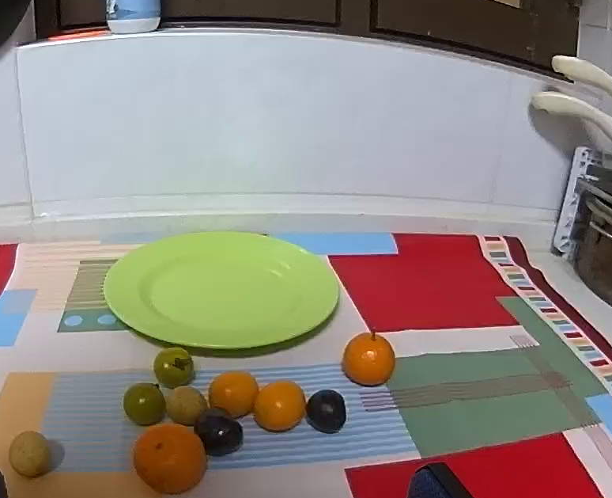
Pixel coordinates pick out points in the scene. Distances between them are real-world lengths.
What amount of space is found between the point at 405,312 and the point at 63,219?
0.38m

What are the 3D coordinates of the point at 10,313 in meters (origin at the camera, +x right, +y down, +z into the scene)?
(-0.275, 0.055, 0.393)

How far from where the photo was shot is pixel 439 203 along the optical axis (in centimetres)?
62.5

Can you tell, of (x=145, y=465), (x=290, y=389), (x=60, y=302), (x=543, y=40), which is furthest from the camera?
(x=543, y=40)

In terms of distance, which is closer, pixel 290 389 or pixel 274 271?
pixel 290 389

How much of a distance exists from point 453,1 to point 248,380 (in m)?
0.56

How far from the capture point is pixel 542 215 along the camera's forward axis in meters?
0.67

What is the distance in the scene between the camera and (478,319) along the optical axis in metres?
0.47

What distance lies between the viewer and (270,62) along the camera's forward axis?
0.50m

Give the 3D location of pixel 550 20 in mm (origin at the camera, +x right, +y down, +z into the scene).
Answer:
(387, -355, 621)

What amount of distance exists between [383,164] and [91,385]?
419mm

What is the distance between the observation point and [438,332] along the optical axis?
0.44m

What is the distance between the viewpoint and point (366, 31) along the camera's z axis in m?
0.58

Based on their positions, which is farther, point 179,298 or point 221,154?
point 221,154

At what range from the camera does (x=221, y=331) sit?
1.294ft

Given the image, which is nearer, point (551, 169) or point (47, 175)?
point (47, 175)

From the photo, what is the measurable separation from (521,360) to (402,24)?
42.6 cm

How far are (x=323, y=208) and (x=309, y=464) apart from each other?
13.71 inches

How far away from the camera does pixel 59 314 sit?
15.74 inches

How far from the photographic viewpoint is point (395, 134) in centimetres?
57.3

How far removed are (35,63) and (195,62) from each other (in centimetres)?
17.2

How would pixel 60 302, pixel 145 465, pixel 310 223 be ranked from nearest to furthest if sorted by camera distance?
pixel 145 465, pixel 60 302, pixel 310 223

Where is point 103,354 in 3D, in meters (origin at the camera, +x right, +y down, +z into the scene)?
(-0.161, 0.083, 0.357)
